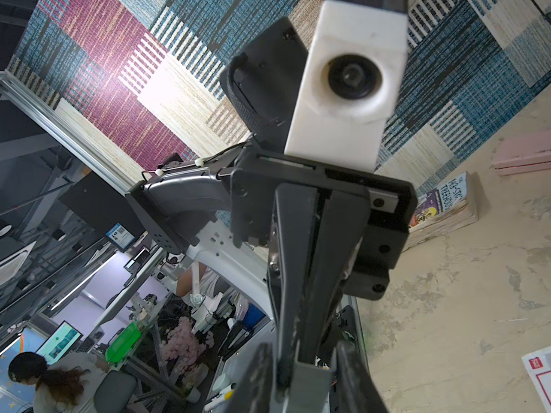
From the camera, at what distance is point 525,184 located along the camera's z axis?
437 mm

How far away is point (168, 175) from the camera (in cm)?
37.1

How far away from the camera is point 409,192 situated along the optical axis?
0.148 m

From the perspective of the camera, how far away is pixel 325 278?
0.116 m

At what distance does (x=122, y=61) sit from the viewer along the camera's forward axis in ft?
2.358

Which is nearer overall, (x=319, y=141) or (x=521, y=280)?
(x=319, y=141)

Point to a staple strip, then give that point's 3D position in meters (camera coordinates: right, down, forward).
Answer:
[305,402], at (0.011, 0.061, 0.099)

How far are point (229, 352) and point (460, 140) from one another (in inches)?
35.55

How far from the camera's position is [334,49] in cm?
8.9

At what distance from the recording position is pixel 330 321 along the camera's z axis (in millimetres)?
121

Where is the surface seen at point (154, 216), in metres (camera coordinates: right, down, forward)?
(-0.167, 0.012, 0.429)

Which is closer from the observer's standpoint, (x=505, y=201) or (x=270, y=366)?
(x=270, y=366)

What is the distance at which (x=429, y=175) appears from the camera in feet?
2.334

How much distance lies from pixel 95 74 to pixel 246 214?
774 mm

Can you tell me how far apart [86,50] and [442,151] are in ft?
2.938

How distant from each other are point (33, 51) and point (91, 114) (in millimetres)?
172

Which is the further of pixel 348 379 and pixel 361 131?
pixel 361 131

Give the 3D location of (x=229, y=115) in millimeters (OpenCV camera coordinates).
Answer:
(-111, -214, 729)
